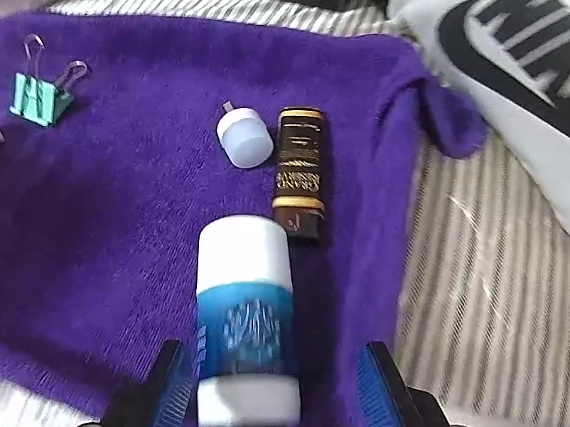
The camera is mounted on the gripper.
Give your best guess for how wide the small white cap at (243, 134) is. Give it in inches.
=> around 0.9 inches
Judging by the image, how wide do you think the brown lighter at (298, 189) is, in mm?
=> around 23 millimeters
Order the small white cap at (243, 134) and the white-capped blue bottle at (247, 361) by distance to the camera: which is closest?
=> the white-capped blue bottle
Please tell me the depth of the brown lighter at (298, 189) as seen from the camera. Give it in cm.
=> around 19.9 centimeters
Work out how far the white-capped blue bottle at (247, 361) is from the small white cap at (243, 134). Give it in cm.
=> around 11.0 centimeters
